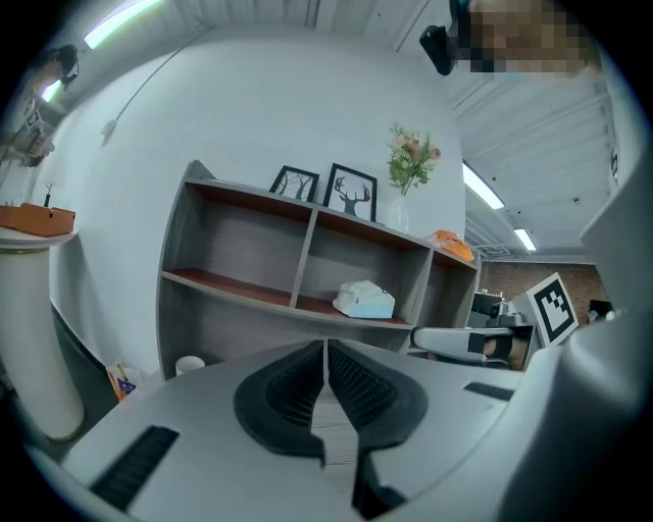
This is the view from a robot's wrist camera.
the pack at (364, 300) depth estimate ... 0.342 meters
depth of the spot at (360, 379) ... 0.073 meters
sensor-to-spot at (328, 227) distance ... 0.422 meters
